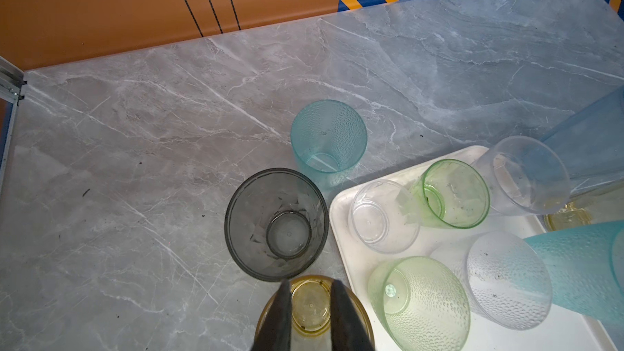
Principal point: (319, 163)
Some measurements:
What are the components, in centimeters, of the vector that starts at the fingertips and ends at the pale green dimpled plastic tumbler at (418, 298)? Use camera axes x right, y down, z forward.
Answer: (9.4, 6.2, 11.0)
